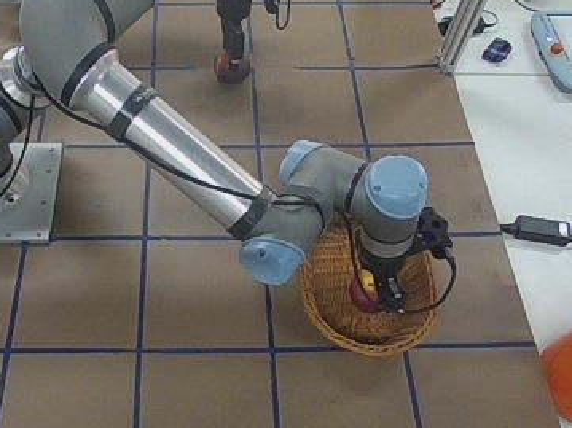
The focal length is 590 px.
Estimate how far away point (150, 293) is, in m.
1.12
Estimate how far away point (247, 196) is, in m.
0.73
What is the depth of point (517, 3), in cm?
165.0
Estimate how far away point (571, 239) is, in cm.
125.9
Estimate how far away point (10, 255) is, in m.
1.16
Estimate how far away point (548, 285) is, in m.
1.21
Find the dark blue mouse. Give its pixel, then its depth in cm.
(499, 50), 153.3 cm
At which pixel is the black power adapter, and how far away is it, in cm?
(536, 229), 125.5 cm
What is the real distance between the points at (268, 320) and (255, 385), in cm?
12.9
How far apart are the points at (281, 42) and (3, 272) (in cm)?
87.9
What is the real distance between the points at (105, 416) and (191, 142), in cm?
52.0
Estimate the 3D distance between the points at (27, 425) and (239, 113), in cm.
81.2
